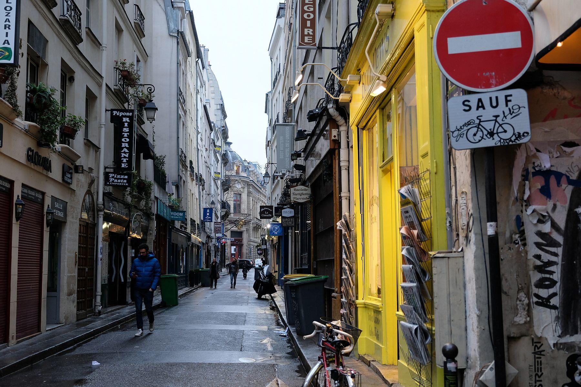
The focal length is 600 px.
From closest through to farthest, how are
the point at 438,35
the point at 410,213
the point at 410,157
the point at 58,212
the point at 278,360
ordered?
the point at 438,35, the point at 410,213, the point at 410,157, the point at 278,360, the point at 58,212

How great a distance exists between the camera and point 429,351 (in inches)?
206

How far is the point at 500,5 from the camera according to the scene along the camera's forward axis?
3.87 meters

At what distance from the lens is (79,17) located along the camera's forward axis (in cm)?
1495

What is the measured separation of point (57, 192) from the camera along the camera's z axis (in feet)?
43.5

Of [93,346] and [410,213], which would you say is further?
[93,346]

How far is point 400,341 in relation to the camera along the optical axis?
6645 mm

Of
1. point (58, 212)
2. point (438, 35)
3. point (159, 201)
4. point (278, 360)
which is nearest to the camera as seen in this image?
point (438, 35)

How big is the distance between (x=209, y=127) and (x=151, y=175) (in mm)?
35757

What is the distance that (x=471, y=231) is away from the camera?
4.36 metres

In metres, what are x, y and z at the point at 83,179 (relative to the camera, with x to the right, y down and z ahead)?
(-5.29, -0.36, 15.45)

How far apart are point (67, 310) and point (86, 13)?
25.7ft

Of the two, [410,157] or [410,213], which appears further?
[410,157]

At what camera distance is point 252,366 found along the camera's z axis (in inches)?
341

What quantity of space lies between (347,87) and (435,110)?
500 cm

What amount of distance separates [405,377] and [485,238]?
2501 mm

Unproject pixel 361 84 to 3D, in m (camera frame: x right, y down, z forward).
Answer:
(1.09, -1.68, 9.30)

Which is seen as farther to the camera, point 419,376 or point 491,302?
point 419,376

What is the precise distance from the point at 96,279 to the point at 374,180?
1036cm

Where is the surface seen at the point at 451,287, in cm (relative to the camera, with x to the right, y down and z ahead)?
(120, 71, 452)

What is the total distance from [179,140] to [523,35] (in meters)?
31.8

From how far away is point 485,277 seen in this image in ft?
14.0

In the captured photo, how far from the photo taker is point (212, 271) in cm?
3531
